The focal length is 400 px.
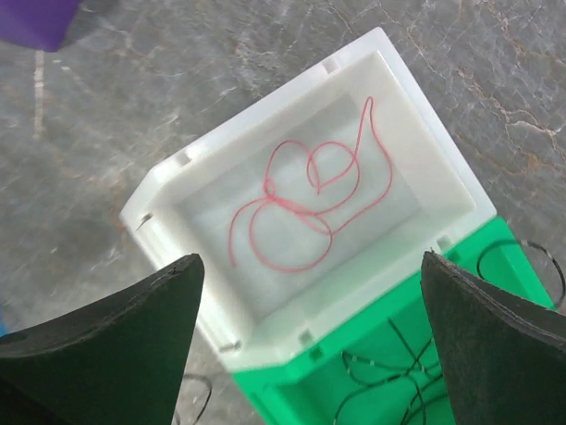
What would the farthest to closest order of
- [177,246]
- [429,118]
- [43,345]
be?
[177,246]
[429,118]
[43,345]

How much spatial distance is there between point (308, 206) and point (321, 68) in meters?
0.106

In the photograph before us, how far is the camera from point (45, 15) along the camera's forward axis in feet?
0.849

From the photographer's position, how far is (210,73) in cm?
28.3

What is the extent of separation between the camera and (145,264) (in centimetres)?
28.2

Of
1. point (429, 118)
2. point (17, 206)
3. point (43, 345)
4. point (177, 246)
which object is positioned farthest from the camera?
point (17, 206)

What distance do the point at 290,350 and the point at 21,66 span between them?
256mm

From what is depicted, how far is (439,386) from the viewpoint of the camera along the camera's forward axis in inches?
11.16

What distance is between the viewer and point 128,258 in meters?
0.282

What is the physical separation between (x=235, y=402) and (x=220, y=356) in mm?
58

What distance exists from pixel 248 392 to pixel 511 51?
1.008 feet

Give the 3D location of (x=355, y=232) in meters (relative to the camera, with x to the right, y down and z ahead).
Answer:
(0.053, 0.015, 0.284)

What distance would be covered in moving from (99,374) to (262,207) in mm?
205

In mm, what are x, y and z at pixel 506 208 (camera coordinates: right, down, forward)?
(170, -3, 291)

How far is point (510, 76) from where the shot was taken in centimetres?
29.0

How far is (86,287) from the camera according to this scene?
281mm

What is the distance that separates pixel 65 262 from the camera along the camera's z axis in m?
0.281

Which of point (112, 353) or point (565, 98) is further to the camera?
point (565, 98)

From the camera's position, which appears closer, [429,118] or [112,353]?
[112,353]

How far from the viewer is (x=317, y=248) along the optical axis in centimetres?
28.4

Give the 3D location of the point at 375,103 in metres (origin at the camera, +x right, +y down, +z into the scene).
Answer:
(0.054, -0.063, 0.229)

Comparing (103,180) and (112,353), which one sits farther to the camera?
(103,180)

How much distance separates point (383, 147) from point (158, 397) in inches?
8.65
